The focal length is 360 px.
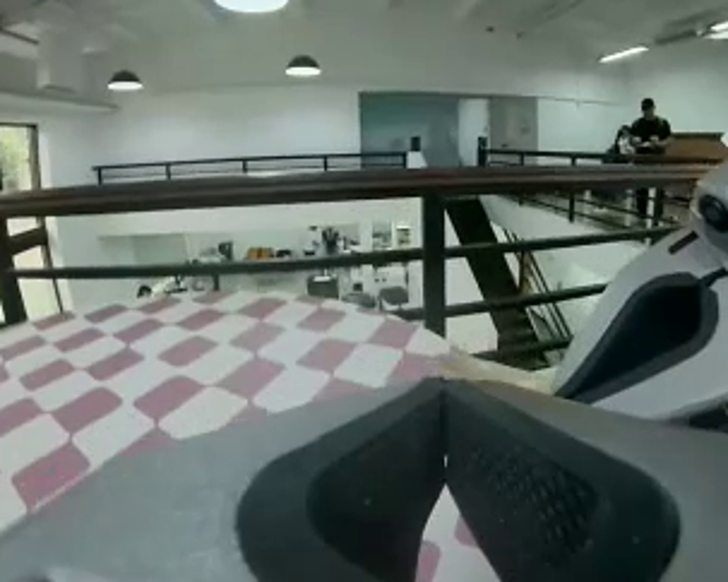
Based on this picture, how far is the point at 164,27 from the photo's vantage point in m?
5.137

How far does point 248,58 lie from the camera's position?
18.995 ft

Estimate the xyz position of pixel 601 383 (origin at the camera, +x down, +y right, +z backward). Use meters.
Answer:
(0.050, 0.112, -0.157)

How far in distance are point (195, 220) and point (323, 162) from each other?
2754 mm

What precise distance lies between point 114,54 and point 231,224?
3.891 metres

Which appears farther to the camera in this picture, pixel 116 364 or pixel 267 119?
pixel 267 119

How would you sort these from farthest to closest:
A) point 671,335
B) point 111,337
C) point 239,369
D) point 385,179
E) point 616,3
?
point 616,3
point 385,179
point 111,337
point 239,369
point 671,335

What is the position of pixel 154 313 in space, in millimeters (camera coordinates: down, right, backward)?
(58, -421, -733)

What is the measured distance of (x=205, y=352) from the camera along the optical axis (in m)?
0.598

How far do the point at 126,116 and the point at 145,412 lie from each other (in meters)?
7.827

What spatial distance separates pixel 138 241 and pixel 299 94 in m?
4.439

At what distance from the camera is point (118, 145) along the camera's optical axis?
20.767 ft

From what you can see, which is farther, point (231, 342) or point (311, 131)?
point (311, 131)

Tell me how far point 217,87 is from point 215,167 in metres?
1.499

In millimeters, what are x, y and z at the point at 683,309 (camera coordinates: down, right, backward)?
(17, 150, -138)

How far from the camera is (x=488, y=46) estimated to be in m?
6.060

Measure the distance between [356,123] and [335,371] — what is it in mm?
7115

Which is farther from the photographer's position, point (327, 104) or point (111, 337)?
point (327, 104)

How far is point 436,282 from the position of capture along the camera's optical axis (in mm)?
1045

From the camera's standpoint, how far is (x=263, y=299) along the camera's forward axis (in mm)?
789

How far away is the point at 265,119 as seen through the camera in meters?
6.516

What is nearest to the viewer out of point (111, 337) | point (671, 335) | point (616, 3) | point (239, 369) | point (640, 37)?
point (671, 335)

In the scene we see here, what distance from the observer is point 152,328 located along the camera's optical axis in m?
0.677
